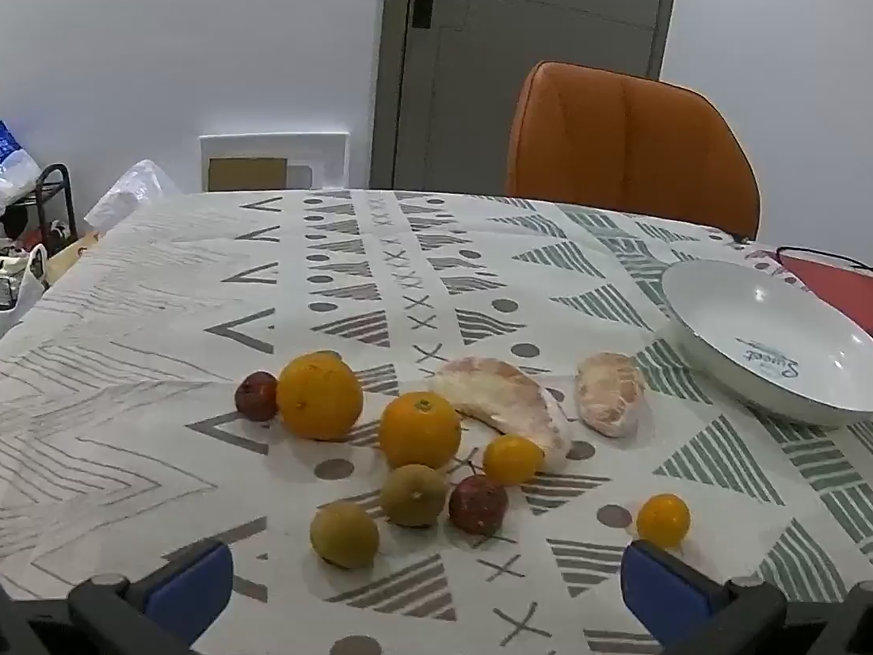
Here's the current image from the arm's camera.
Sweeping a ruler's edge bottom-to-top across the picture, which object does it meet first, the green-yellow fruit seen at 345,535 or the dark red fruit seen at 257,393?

the green-yellow fruit

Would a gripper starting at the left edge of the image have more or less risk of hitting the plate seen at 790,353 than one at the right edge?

less

